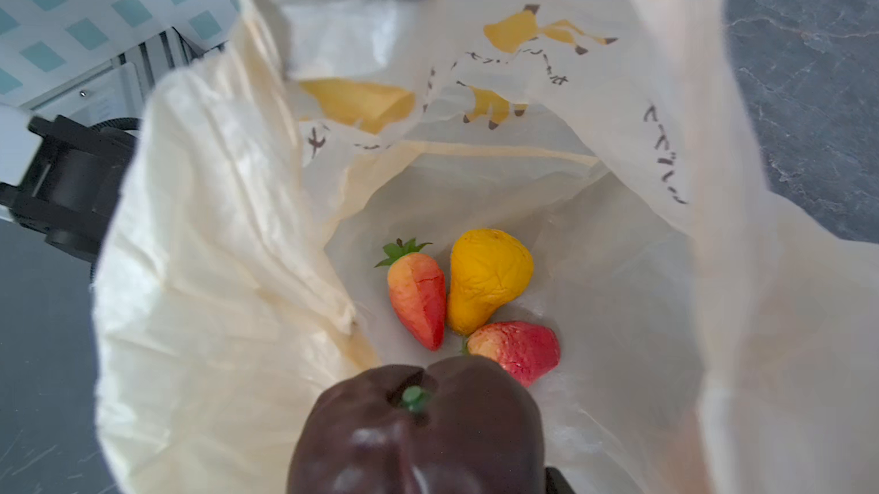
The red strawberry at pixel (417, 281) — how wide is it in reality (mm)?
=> 43 millimetres
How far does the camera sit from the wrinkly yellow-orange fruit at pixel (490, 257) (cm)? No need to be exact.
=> 28 centimetres
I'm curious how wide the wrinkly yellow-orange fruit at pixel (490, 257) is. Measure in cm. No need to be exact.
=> 7 centimetres
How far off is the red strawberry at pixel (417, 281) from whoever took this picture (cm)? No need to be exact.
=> 30 centimetres
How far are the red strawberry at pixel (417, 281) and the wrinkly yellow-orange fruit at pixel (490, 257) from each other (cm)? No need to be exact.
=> 6 centimetres
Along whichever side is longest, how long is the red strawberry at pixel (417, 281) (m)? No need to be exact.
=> 0.09 metres
